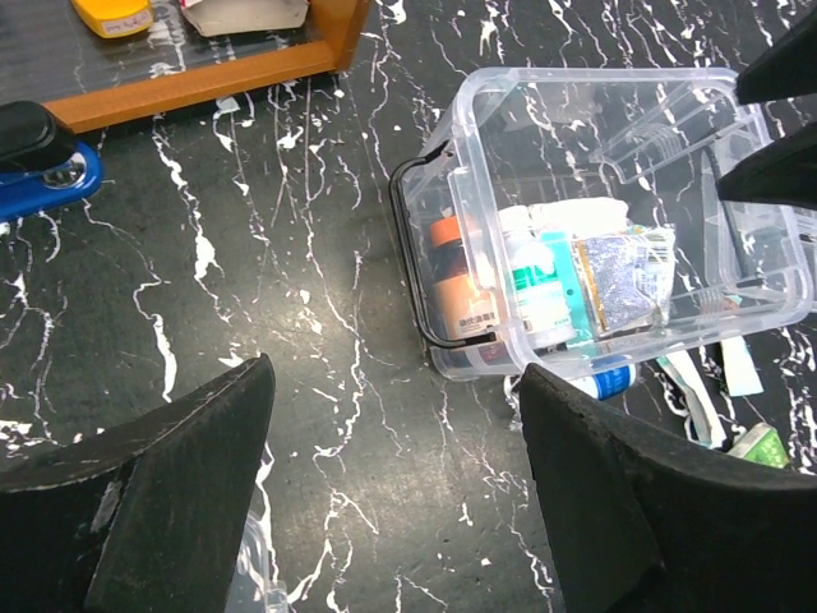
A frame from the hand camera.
### Cropping away the half of the image without the part of the box located at [647, 139], which half would be kept, right or left?
Right

### If a spotlight crossed the photo starting at the right edge, would it light the box located at [647, 139] before or after lighting the centre?
Before

### Suppose a hand presses on the camera-view right side of the blue stapler and shoves it sideways; will the blue stapler go toward the gripper or away from the gripper?
Away from the gripper

